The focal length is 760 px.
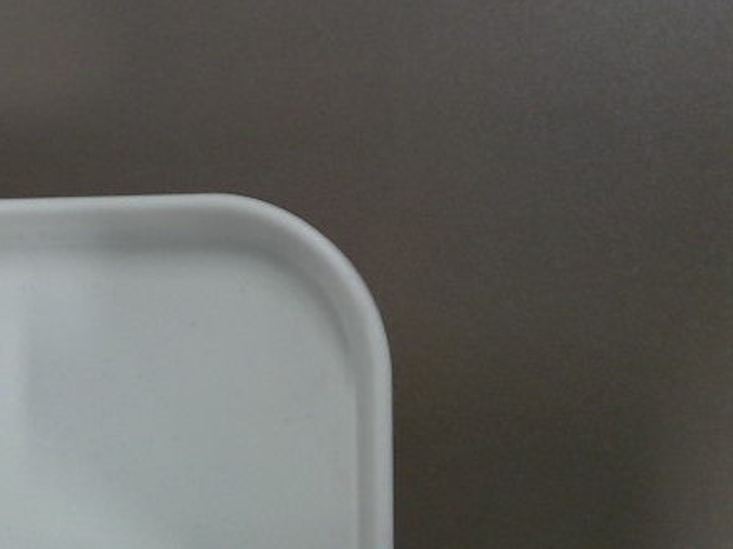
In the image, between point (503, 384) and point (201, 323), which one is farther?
point (503, 384)

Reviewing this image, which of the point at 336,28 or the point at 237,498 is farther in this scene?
the point at 336,28

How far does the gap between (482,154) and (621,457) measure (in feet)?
0.28

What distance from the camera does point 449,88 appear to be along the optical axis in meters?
0.20

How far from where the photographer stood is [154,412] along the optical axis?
0.567 feet

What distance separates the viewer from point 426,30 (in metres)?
0.20

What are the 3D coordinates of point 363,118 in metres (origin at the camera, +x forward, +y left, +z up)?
(0.207, 0.001, 0.043)

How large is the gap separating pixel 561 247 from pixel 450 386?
0.151ft

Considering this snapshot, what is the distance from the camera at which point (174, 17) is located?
21.5cm

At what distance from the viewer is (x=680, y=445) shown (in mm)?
199

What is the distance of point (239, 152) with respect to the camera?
212 millimetres

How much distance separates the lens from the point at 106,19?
0.714 feet

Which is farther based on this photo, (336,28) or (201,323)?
(336,28)

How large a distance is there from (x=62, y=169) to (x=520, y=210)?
13.1cm

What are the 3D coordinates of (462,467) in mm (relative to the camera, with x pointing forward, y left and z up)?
(204, -25, -50)

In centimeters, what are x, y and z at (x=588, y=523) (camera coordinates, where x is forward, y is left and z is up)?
(20.2, -5.6, -6.3)

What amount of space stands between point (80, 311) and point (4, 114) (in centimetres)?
8.3

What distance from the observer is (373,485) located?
0.572ft

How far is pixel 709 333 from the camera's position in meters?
0.20

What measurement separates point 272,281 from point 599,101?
0.317 ft

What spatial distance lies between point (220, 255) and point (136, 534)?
0.214 feet
